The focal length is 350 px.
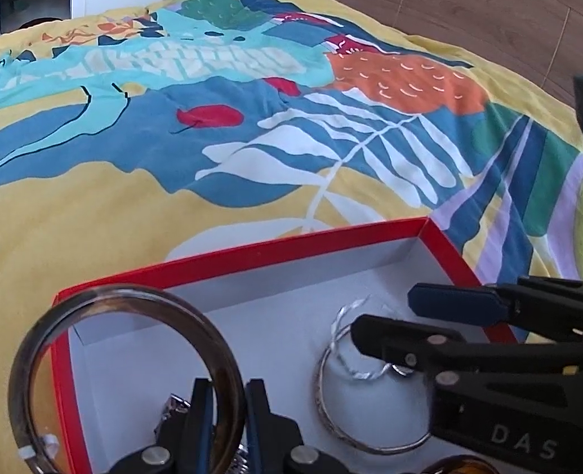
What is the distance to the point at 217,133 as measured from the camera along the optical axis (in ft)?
0.925

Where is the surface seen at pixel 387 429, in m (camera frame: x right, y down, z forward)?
(0.048, 0.085, 0.139)

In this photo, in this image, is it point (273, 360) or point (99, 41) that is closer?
point (273, 360)

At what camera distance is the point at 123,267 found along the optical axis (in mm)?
156

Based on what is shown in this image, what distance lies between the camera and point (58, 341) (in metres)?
0.093

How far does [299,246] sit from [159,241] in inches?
2.92

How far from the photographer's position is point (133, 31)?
0.564 metres

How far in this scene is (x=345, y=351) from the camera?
162mm

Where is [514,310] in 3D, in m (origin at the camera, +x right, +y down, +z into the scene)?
(0.111, 0.029, 0.142)

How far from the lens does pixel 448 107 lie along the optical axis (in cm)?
42.7

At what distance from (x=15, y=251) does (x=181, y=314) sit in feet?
0.399

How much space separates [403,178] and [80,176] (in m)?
0.261

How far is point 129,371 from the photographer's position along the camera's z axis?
0.401ft

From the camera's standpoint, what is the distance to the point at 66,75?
34.0 centimetres

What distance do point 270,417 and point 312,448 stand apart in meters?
0.020

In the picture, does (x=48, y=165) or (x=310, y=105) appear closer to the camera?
(x=48, y=165)

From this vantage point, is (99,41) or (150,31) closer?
(99,41)
